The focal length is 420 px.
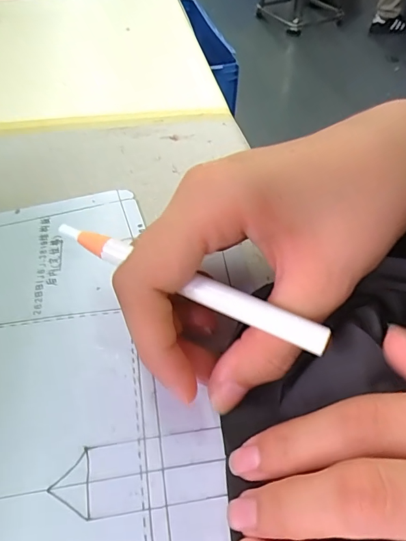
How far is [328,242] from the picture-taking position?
5.56 inches

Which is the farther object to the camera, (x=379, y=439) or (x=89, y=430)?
(x=89, y=430)

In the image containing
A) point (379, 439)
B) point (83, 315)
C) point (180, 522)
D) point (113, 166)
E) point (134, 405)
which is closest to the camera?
point (379, 439)

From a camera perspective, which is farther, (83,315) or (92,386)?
(83,315)

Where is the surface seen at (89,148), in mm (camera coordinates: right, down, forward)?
(-72, -77, 267)

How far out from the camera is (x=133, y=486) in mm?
143

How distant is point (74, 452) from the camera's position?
14.9 centimetres

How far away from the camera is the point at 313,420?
130 mm

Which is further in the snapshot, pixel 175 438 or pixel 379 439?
pixel 175 438

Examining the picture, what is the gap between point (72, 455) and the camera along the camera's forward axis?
149 mm

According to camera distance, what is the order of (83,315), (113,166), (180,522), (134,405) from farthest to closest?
(113,166), (83,315), (134,405), (180,522)

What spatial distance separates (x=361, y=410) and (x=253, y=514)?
4.6 centimetres

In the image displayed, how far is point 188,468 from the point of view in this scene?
147mm

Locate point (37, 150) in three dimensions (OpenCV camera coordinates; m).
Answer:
(-0.104, -0.075, 0.264)

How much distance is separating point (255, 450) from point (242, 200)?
0.082 m

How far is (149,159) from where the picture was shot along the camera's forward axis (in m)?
0.260

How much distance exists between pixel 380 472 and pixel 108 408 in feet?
0.322

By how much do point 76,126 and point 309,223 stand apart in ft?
0.652

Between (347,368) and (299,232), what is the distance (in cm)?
5.0

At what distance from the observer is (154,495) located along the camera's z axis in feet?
0.463

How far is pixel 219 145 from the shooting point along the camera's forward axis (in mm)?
273

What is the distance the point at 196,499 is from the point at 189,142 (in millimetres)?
209

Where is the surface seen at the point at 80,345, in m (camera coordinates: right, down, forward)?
(-0.051, 0.031, 0.176)
